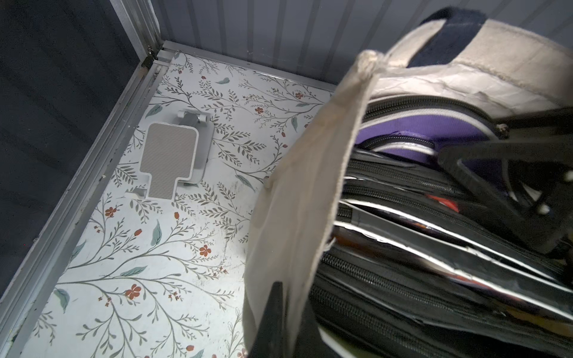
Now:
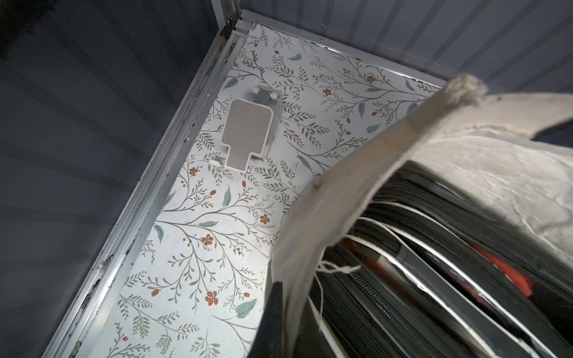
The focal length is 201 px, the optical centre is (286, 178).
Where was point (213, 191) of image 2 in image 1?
[138, 231]
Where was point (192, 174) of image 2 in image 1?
[110, 215]
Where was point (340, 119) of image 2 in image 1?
[275, 134]
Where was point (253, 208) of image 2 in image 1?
[190, 240]
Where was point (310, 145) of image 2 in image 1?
[248, 163]
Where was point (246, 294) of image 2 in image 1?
[189, 348]
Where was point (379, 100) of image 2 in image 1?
[309, 113]
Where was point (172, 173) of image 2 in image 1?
[83, 219]
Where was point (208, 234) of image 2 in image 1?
[133, 284]
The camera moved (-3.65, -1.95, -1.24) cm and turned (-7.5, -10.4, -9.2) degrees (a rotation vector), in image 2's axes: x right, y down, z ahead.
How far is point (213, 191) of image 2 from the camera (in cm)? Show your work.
Match in image 1: (138, 231)
Lens distortion: small
With the camera's turn undone = (138, 231) rotated by (7.5, 10.4, 9.2) degrees = (186, 181)
Disparity in x = 186 − 213 = -27 px
Pixels from centre = 186 − 286 = -100 px
Depth = (focal length × move right − pixels from centre × move ahead) / disparity = (201 × (-3.65) − (-100) × (-1.24)) / (-27) = (-733.65 − 124) / (-27) = -857.65 / (-27) = 31.8 cm
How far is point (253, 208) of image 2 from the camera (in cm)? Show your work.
Match in image 1: (190, 240)
Lens distortion: small
With the camera's turn undone = (190, 240) rotated by (7.5, 10.4, 9.2) degrees = (228, 197)
Disparity in x = 228 − 253 = -25 px
Pixels from centre = 228 − 286 = -58 px
Depth = (focal length × move right − pixels from centre × move ahead) / disparity = (201 × (-3.65) − (-58) × (-1.24)) / (-25) = (-733.65 − 71.92) / (-25) = -805.57 / (-25) = 32.2 cm
